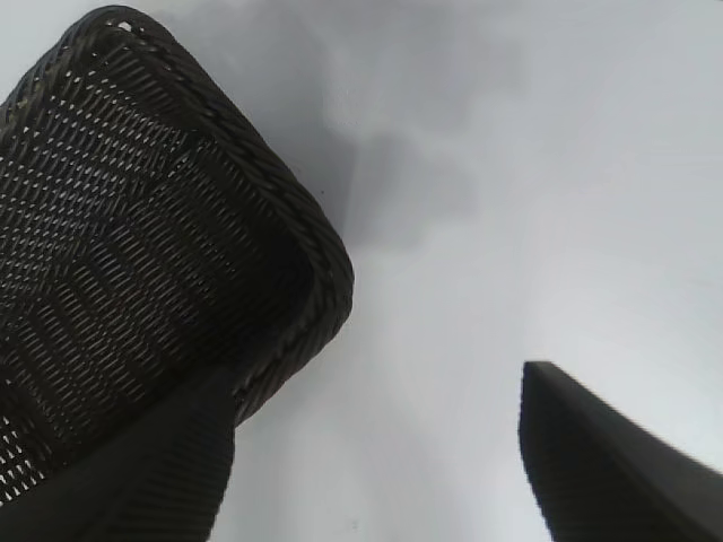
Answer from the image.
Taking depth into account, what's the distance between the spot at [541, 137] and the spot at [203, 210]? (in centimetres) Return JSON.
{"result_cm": 19.2}

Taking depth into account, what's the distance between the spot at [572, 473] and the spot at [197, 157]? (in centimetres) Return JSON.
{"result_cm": 29.7}

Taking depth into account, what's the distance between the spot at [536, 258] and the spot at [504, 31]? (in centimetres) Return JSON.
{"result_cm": 12.2}

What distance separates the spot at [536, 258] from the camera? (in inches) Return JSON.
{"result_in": 11.7}

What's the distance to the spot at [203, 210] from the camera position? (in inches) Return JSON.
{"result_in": 13.4}

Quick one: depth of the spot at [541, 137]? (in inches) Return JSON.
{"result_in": 11.9}

